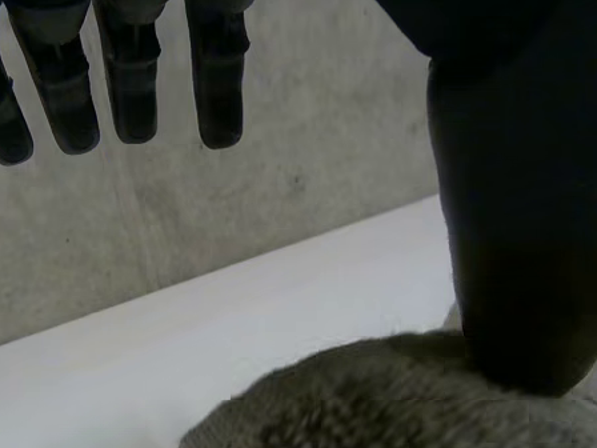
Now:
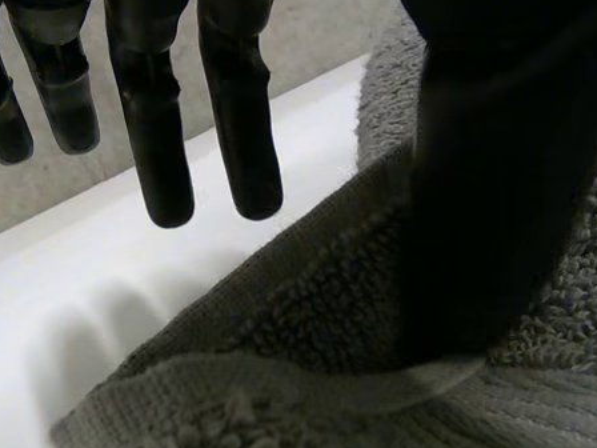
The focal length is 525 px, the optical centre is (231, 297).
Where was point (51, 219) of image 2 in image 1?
[105, 324]
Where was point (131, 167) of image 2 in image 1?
[182, 282]
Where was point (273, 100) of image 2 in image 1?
[320, 237]
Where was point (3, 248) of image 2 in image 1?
[59, 347]
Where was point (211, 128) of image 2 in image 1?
[260, 255]
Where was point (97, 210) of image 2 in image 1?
[149, 327]
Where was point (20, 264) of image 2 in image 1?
[76, 374]
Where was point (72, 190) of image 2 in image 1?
[127, 295]
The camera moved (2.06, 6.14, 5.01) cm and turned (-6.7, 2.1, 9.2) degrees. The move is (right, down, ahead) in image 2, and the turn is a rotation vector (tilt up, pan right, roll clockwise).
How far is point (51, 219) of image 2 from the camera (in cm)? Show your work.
Same point in image 1: (105, 324)
Lens distortion: small
Without the rotation = (105, 324) rotated by (6.7, -2.1, -9.2) degrees = (86, 284)
Shift in y = 284 - 219 = 65 px
Pixels from centre = 284 - 297 = -13 px
Depth = (focal length × move down - pixels from centre × move ahead) / shift = (525 × 6.14 - (-13) × 5.01) / 65 = (3223.5 - (-65.13)) / 65 = 3288.63 / 65 = 50.6 cm
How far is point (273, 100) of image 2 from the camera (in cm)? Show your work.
Same point in image 1: (320, 237)
Lens distortion: small
Without the rotation = (320, 237) rotated by (6.7, -2.1, -9.2) degrees = (286, 162)
Shift in y = 162 - 100 = 62 px
Pixels from centre = 162 - 297 = -135 px
Depth = (focal length × move down - pixels from centre × move ahead) / shift = (525 × 6.14 - (-135) × 5.01) / 62 = (3223.5 - (-676.35)) / 62 = 3899.85 / 62 = 62.9 cm
